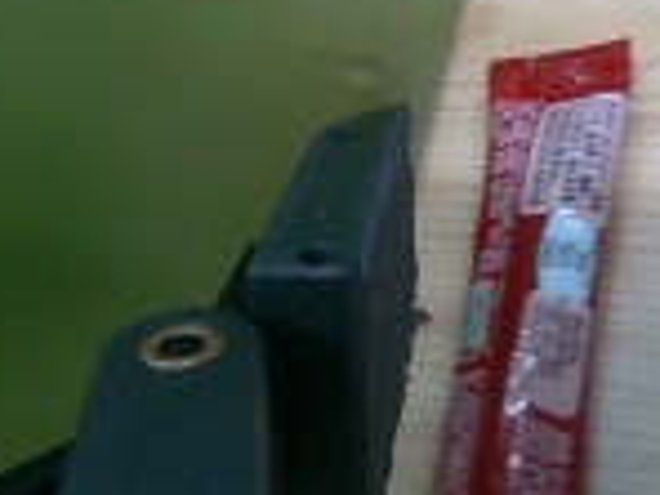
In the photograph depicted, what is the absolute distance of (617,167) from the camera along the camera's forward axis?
0.16 m

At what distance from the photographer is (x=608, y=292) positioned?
151mm

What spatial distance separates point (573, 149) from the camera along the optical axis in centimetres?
15.5

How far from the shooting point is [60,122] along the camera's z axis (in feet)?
0.31

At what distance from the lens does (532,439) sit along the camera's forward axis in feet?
0.43

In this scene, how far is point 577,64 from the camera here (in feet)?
0.54

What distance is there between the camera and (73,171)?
96mm

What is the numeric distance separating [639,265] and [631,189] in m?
0.01

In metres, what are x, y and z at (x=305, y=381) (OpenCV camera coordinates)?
(-0.002, 0.010, 0.078)

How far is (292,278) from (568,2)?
13.1 centimetres

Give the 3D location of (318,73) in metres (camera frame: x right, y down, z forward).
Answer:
(-0.001, -0.025, 0.137)

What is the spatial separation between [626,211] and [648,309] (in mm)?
19

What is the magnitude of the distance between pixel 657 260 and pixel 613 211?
1.2 cm

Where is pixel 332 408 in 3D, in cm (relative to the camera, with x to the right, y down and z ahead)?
(0.1, 1.2, 7.9)

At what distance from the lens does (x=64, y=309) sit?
91 mm

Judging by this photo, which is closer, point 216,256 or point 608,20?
point 216,256

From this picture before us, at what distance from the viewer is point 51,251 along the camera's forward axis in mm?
95

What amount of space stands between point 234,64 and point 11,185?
0.04 meters
